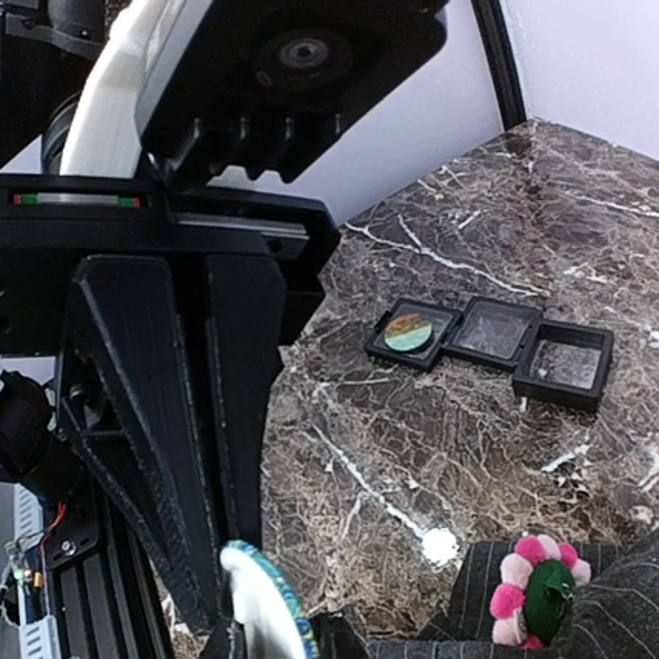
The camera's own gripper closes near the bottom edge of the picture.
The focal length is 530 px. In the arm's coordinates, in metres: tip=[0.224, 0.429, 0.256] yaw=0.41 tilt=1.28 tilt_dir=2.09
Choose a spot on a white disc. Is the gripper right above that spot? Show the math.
White disc: pixel (268, 632)
Spot straight below the gripper: (284, 637)
Error right in the image ≈ 0.001 m
Error up in the image ≈ -0.003 m
Image right, in the arm's axes = (cos(yaw), sin(yaw)) = (cos(0.41), sin(0.41)) = (0.917, 0.399)
Image up, in the arm's axes = (-sin(yaw), cos(yaw)) = (-0.399, 0.917)
Move = error right × image right + error up × image up = 0.001 × (0.917, 0.399) + (-0.003) × (-0.399, 0.917) = (0.002, -0.002) m
New position = tip + move = (0.224, 0.429) + (0.002, -0.002) = (0.226, 0.427) m
Length of the move = √(0.002² + (-0.002)²) = 0.003 m
Lined up (within 0.02 m)? 0.003 < 0.02, so yes
